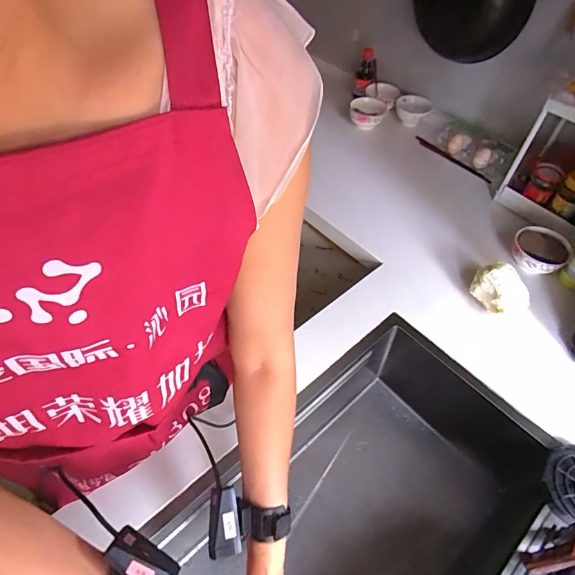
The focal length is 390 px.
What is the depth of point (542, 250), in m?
0.84
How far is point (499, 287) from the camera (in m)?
0.75
